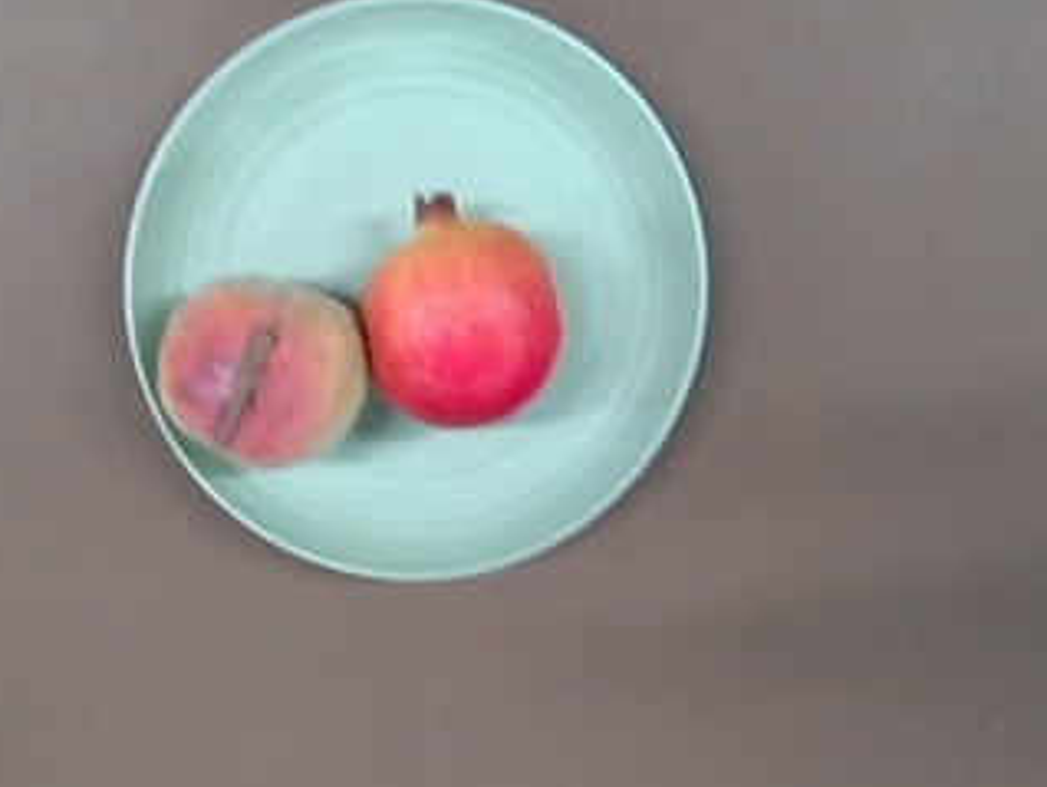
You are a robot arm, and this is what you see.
Is the arm more likely to bump nearby things while moving the peach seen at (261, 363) than while moving the pale green plate seen at (380, 100)?
no
Would a gripper starting at the left edge of the image have less or more risk of hitting the peach than one at the right edge?
more
Which side edge of the image is the peach close to, left or right?
left
Claim one: the peach is bigger than the pale green plate seen at (380, 100). Claim two: the pale green plate seen at (380, 100) is bigger than the peach. Which claim is true, claim one or claim two?
claim two
